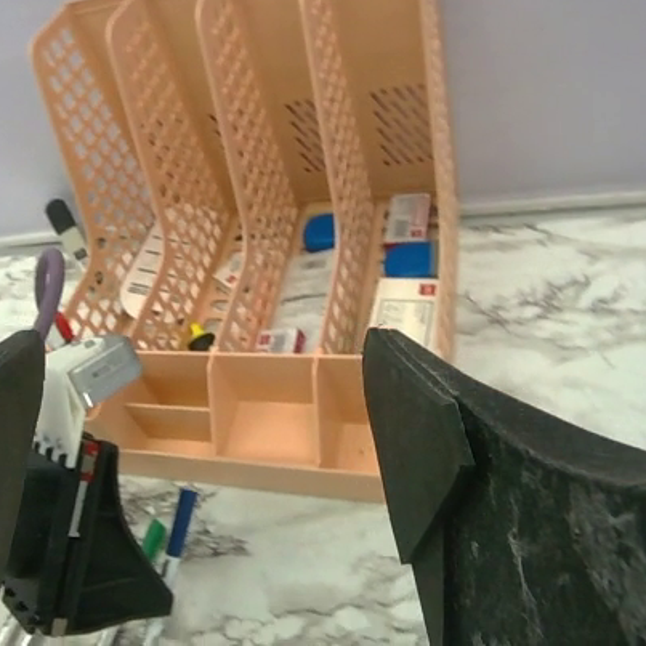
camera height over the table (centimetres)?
43.7 centimetres
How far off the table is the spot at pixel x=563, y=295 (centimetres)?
0.0 centimetres
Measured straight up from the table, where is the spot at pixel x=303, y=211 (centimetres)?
2.0 centimetres
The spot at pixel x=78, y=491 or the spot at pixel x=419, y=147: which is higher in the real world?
The spot at pixel x=78, y=491
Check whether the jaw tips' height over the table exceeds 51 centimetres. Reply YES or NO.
NO
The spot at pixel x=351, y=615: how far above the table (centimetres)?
0.0 centimetres
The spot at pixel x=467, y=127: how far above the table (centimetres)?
8.1 centimetres
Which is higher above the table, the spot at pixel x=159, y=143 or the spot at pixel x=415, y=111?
The spot at pixel x=159, y=143
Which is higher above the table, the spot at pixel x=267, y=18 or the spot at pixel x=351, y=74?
The spot at pixel x=267, y=18
